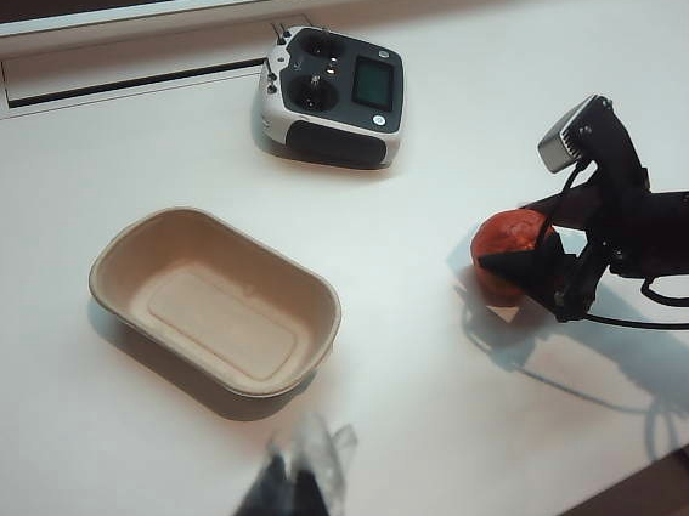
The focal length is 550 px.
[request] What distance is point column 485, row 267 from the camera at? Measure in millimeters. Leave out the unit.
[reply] 470
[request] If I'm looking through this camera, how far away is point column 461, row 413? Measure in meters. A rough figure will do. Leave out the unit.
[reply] 0.42
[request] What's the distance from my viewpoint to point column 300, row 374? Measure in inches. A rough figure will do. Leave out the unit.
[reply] 15
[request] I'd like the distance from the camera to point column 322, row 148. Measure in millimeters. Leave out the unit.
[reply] 559
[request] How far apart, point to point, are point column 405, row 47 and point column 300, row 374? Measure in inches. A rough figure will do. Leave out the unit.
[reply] 20
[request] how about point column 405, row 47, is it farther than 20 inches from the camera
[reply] Yep
